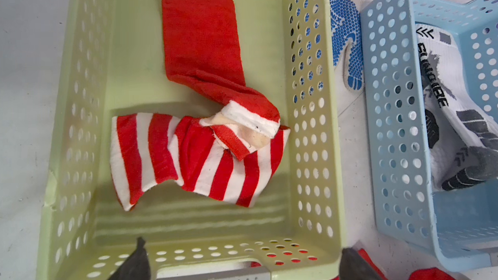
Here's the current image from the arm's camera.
Compute the displacement from the fingertips to the green basket at (81, 86) in the end-effector frame. -> left: 0.124 metres / up: 0.016 metres / forward: 0.123 metres
How far is the blue basket at (388, 126) laterally from where the fingertips are? -> right: 0.158 metres
Quick check: fingertips to the blue basket at (388, 126), along the approach axis, how far? -> around 0.198 metres
